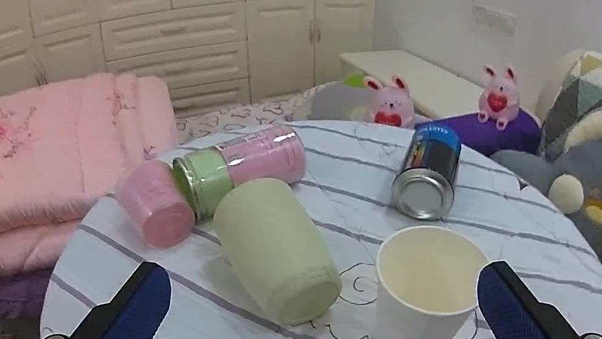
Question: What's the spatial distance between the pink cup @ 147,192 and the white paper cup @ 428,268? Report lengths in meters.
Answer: They're about 0.251 metres apart.

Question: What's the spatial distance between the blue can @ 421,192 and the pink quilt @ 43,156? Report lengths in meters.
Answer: They're about 0.920 metres apart.

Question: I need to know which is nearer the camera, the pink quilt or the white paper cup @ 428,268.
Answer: That's the white paper cup.

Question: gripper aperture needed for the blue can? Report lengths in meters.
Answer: Something like 0.057 metres.

